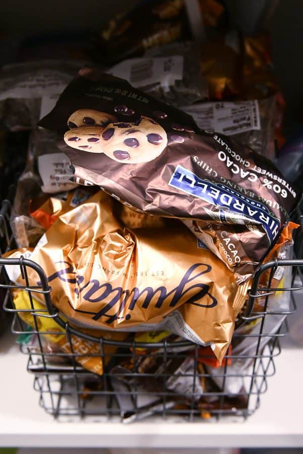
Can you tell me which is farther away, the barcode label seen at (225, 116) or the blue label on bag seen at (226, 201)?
barcode label
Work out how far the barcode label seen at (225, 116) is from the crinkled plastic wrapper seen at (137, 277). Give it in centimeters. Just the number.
24.3
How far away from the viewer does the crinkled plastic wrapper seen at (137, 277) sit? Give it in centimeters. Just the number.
60.3
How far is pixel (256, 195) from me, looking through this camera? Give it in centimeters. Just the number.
60.3
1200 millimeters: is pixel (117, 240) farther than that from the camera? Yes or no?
no
